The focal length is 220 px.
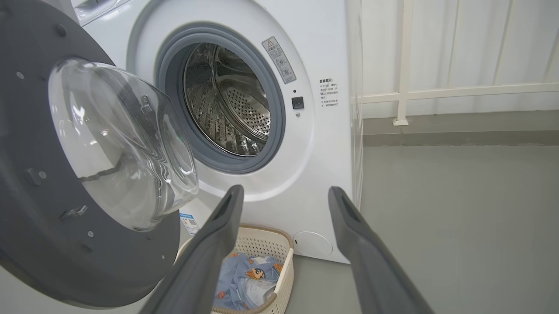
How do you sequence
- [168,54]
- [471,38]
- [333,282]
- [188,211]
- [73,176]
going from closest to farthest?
[73,176]
[168,54]
[333,282]
[188,211]
[471,38]

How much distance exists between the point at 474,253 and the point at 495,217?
169mm

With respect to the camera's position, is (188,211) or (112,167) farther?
(188,211)

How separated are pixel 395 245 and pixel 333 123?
1.467 feet

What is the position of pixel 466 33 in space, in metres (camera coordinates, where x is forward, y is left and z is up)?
(0.882, -0.811, 0.533)

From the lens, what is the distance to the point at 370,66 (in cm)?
107.6

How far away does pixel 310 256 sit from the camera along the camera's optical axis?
588 mm

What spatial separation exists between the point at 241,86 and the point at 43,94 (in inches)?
23.59

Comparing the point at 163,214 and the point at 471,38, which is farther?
the point at 471,38

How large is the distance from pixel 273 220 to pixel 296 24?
0.44 m

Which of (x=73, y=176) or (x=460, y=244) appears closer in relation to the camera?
(x=73, y=176)

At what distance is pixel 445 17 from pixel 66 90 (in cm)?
126.7

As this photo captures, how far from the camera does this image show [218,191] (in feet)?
1.96

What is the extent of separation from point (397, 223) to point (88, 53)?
32.42 inches

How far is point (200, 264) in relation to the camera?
65 mm

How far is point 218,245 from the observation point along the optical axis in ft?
0.24

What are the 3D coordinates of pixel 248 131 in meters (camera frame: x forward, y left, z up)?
(0.842, 0.115, 0.100)

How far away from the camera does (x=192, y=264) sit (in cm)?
6.3

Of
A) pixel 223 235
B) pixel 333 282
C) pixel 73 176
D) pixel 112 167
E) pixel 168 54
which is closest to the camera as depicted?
pixel 223 235

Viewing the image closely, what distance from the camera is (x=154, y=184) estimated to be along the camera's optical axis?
293mm

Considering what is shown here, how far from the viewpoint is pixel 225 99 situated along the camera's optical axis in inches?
31.60

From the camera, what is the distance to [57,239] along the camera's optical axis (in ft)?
0.58

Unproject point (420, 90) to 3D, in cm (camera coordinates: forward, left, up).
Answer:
(105.9, -71.4, 33.5)
